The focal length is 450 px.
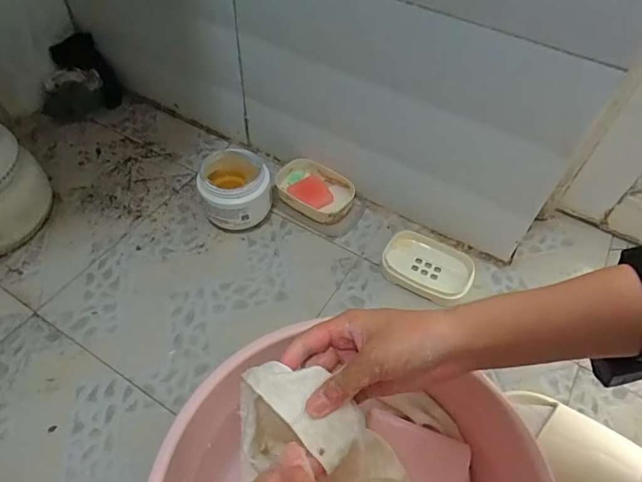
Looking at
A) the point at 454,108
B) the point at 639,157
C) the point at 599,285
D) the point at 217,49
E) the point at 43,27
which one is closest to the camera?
the point at 599,285

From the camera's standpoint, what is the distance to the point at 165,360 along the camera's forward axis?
0.531m

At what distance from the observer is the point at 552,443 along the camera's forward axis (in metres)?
0.420

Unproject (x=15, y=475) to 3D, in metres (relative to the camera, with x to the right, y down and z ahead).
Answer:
(-0.307, 0.235, 0.449)

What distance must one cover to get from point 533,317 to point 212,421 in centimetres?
28.6

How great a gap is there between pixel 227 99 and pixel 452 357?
1.894 feet

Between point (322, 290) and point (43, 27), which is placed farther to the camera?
point (43, 27)

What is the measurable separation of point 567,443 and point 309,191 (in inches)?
18.06

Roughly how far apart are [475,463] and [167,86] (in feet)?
2.415

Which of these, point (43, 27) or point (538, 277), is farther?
point (43, 27)

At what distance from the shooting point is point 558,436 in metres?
0.423

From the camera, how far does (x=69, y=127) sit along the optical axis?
80.2cm

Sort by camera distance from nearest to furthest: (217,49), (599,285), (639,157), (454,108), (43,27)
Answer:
(599,285) < (454,108) < (639,157) < (217,49) < (43,27)

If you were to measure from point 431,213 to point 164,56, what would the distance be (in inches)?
19.80

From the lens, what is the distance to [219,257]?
0.629 meters

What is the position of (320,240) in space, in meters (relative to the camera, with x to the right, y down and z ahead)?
(-0.001, 0.000, 0.656)

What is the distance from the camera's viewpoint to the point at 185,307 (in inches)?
22.73

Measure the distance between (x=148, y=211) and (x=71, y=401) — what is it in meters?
0.288

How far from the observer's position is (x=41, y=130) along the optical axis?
785 mm

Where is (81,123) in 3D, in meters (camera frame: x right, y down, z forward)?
(-0.430, -0.210, 0.804)

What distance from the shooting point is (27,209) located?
61.0cm

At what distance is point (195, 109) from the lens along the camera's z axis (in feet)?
2.618

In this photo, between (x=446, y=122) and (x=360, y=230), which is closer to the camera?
(x=446, y=122)
